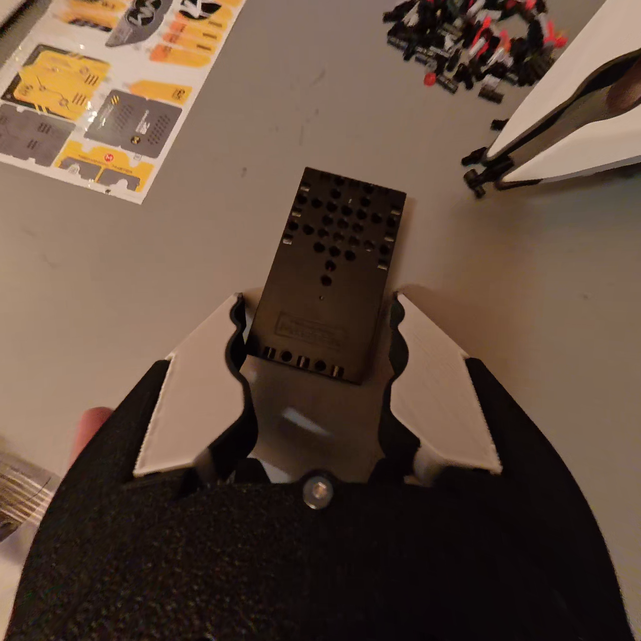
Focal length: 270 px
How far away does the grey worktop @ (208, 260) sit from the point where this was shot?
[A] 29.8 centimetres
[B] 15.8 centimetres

B

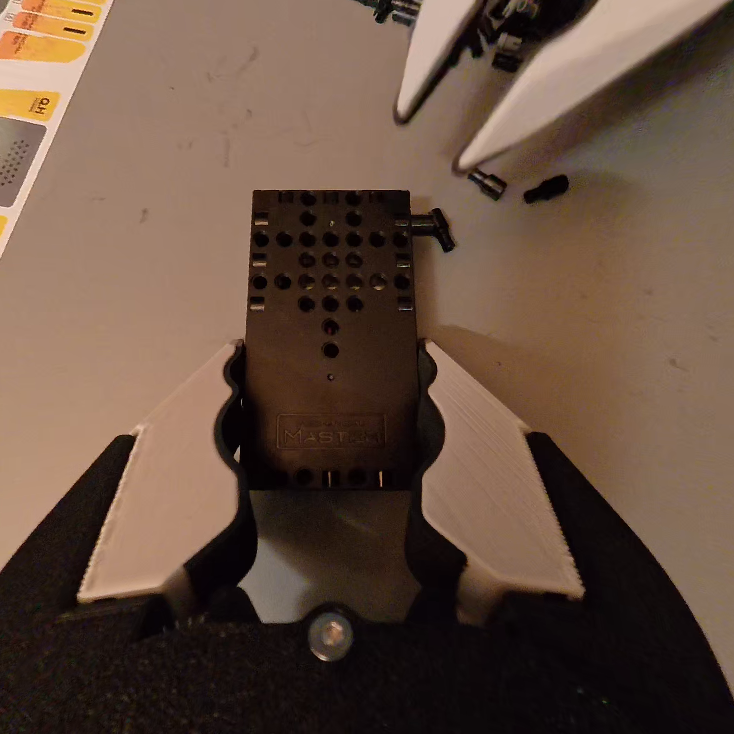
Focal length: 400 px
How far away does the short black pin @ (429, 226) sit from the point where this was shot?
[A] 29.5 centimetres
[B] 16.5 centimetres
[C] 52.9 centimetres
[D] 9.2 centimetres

B

